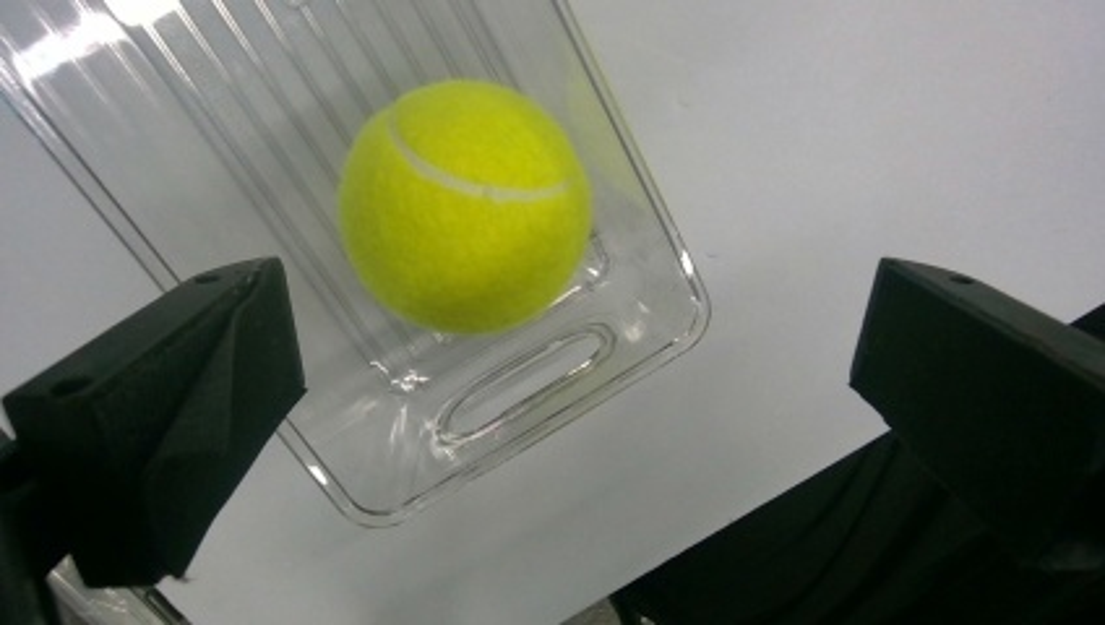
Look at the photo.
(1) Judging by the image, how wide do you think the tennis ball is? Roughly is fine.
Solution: About 6 centimeters, judging by the image.
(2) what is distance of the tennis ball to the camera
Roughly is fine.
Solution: Approximately 12 centimeters.
